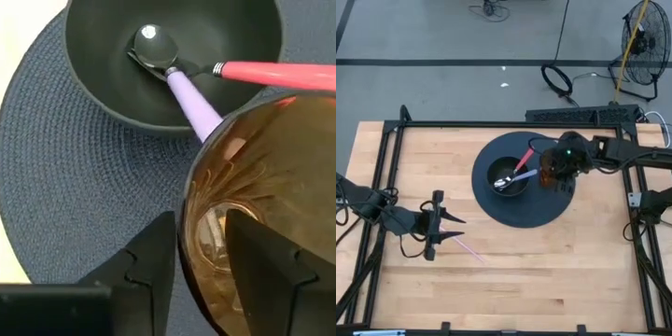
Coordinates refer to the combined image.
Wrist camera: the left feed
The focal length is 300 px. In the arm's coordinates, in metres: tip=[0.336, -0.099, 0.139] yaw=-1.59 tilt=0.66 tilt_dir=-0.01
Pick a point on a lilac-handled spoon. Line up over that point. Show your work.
Lilac-handled spoon: pixel (188, 90)
Going straight down, the gripper lands at: (184, 244)
Offset right in the image ~ 0.000 m
Offset up in the image ~ 0.089 m
Image right, in the arm's axes = (cos(yaw), sin(yaw)) = (cos(-1.59), sin(-1.59)) = (-0.019, -1.000)
Image up, in the arm's axes = (-sin(yaw), cos(yaw)) = (1.000, -0.019)
Move = offset right * image right + offset up * image up = 0.000 * (-0.019, -1.000) + 0.089 * (1.000, -0.019) = (0.089, -0.002) m
New position = tip + move = (0.336, -0.099) + (0.089, -0.002) = (0.425, -0.101) m
Length of the move = sqrt(0.089**2 + (-0.002)**2) = 0.089 m
Already lined up (within 0.02 m)? 0.089 >= 0.02, so no
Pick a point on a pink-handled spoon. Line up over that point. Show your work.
Pink-handled spoon: pixel (295, 77)
Going straight down, the gripper lands at: (184, 244)
Offset right in the image ~ 0.055 m
Offset up in the image ~ 0.079 m
Image right, in the arm's axes = (cos(yaw), sin(yaw)) = (cos(-1.59), sin(-1.59)) = (-0.019, -1.000)
Image up, in the arm's axes = (-sin(yaw), cos(yaw)) = (1.000, -0.019)
Move = offset right * image right + offset up * image up = 0.055 * (-0.019, -1.000) + 0.079 * (1.000, -0.019) = (0.078, -0.057) m
New position = tip + move = (0.336, -0.099) + (0.078, -0.057) = (0.414, -0.156) m
Length of the move = sqrt(0.078**2 + (-0.057)**2) = 0.097 m
Already lined up (within 0.02 m)? 0.097 >= 0.02, so no
